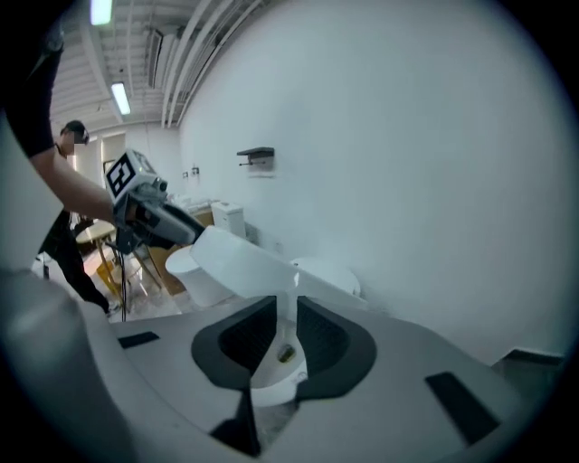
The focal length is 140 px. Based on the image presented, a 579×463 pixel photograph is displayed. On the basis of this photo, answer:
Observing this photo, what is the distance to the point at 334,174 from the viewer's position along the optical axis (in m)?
0.57

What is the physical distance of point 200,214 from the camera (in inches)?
40.87

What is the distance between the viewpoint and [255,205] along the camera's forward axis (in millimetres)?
1036

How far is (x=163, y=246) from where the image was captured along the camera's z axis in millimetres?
198

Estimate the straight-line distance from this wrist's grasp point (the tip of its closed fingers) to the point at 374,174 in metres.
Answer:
0.55

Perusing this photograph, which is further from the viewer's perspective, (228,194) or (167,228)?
(228,194)

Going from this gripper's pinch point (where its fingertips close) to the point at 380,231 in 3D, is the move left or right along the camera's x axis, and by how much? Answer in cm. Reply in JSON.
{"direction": "right", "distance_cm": 37.9}

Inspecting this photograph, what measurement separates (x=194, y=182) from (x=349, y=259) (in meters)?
2.87

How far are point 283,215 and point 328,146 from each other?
0.47 m

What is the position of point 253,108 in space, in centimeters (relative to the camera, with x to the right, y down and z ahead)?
(-25.4, -86.9, 76.4)

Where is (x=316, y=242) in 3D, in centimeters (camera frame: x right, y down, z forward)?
(14.6, 6.9, 74.2)

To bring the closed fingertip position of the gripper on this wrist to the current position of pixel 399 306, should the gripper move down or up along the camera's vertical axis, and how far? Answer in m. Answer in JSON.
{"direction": "down", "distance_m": 0.308}

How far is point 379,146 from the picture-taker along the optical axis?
0.41 m

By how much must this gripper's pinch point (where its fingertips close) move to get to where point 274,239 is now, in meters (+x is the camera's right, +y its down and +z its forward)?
(-0.102, 0.012, 0.879)

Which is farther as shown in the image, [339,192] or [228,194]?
[228,194]

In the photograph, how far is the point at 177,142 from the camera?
2.95 m

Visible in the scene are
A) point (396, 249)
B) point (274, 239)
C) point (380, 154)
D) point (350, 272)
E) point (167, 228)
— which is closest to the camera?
point (167, 228)

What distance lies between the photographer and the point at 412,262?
1.416 feet

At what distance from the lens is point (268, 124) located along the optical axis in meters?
0.73

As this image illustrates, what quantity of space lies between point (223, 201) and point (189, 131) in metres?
2.13

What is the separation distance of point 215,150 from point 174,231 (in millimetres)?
1604

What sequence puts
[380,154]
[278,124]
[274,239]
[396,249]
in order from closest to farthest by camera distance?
[380,154], [396,249], [278,124], [274,239]

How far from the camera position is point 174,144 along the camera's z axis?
2.90 meters

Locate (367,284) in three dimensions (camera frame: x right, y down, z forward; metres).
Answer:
(0.382, 0.265, 0.591)

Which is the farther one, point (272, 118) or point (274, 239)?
point (274, 239)

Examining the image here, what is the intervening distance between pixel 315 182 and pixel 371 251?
16.44 inches

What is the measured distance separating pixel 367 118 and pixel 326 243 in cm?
59.9
